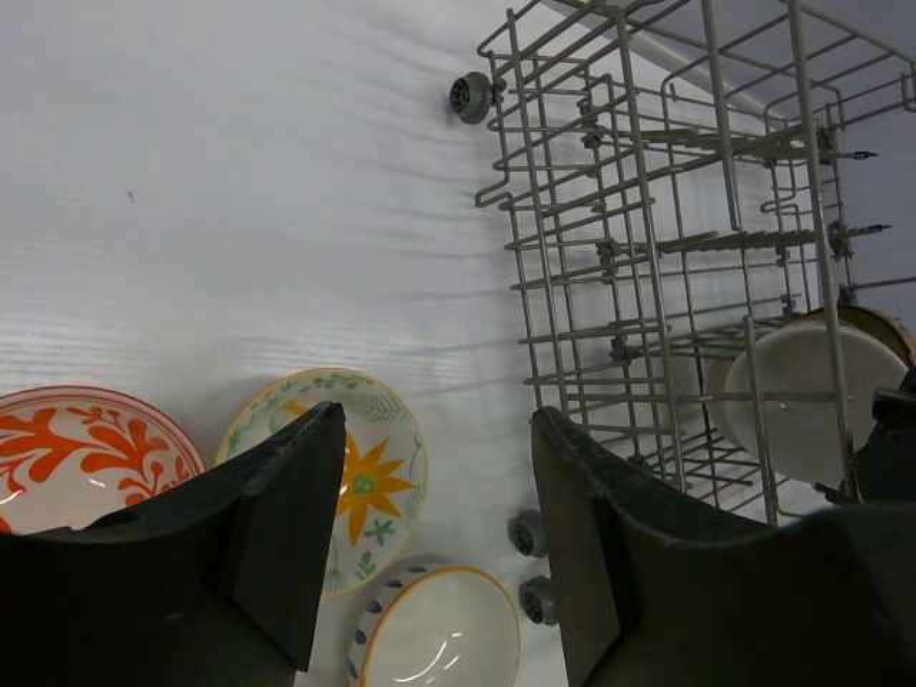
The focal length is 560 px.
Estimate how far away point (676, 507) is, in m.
0.078
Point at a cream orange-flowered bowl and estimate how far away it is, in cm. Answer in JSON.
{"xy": [88, 451], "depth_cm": 26.7}
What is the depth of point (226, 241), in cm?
32.6
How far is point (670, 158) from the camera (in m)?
0.542
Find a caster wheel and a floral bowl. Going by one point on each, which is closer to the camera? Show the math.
Caster wheel: at (473, 92), depth ≈ 40.0 cm
Floral bowl: at (440, 626), depth ≈ 36.0 cm
Comparison: 36.0 < 40.0
Closer: floral bowl
